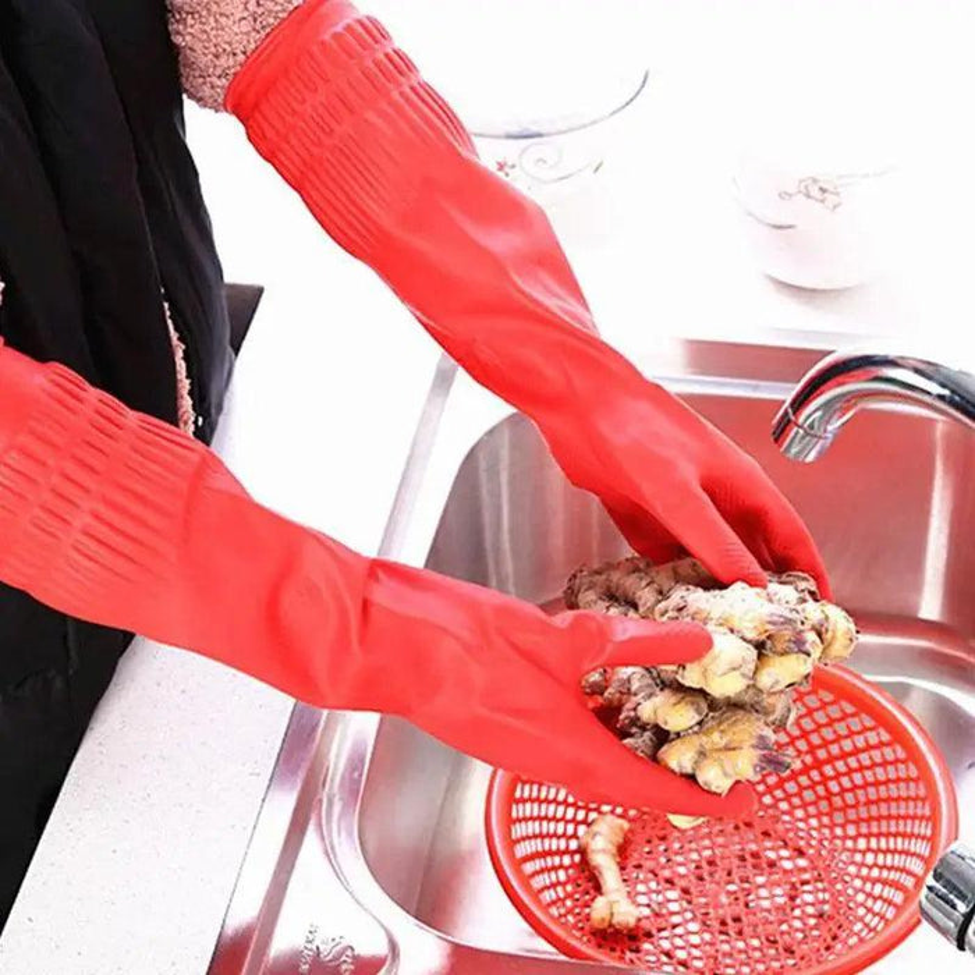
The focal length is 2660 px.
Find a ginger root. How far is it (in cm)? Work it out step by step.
Location: (722, 681)
Edge pixels: (566, 603), (847, 656)
Apparent size = sqrt((847 - 566)^2 + (656 - 603)^2) = 286 px
Actual size: about 14.2 cm
Distance = focal length * actual size / apparent size = 2660 * 14.2 / 286 = 132.1 cm
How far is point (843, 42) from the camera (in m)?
1.753
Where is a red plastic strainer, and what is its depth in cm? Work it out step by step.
Location: (759, 864)
Edge pixels: (513, 901), (956, 809)
Apparent size = sqrt((956 - 513)^2 + (901 - 809)^2) = 452 px
Actual size: about 25.2 cm
Distance = focal length * actual size / apparent size = 2660 * 25.2 / 452 = 148.3 cm
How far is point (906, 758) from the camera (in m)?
1.489
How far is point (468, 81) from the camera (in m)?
1.735
